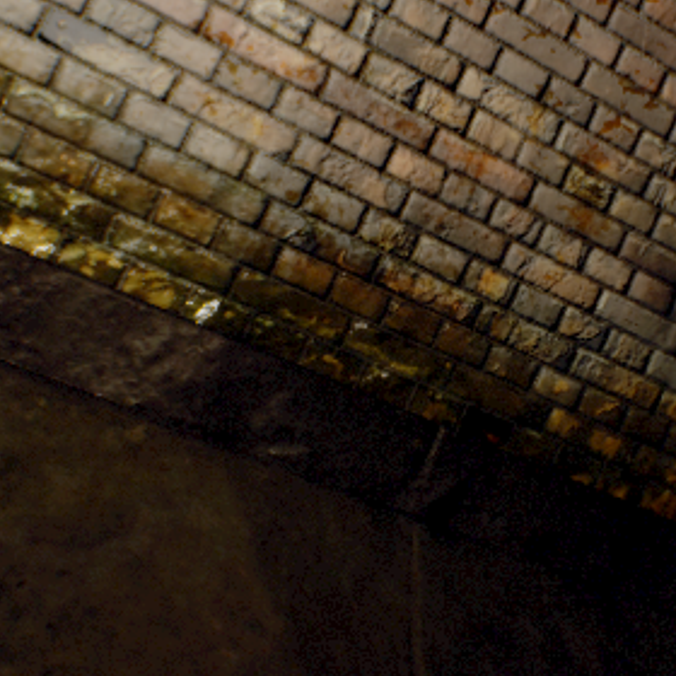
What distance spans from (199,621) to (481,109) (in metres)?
1.44

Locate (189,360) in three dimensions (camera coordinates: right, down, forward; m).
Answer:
(-0.33, 0.05, 1.91)

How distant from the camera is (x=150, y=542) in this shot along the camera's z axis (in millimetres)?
1560

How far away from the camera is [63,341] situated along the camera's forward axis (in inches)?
73.7

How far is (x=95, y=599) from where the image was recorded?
1.39 meters

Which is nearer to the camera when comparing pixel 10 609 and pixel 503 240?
pixel 10 609

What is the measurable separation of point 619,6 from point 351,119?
0.84m

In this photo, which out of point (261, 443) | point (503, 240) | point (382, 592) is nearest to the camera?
point (382, 592)

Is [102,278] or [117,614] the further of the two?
[102,278]

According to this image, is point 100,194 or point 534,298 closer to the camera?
point 100,194

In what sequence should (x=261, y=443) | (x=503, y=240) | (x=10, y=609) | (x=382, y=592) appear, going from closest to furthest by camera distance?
(x=10, y=609) < (x=382, y=592) < (x=261, y=443) < (x=503, y=240)

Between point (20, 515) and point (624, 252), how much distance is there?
5.36 feet

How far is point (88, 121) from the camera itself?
195 centimetres

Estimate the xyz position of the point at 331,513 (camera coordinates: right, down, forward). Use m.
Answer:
(0.00, 0.41, 1.81)

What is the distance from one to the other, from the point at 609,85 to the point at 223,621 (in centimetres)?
170

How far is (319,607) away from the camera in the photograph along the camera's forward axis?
1.58 m

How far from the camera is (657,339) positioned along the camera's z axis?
2.18 m

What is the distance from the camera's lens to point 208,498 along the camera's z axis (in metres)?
1.70

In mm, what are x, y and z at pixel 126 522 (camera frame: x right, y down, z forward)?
(-392, 356, 1574)

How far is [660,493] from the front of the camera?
87.2 inches

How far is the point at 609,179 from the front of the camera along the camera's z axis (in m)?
2.12

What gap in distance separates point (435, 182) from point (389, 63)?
0.32 metres

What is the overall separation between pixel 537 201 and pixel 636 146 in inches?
13.7
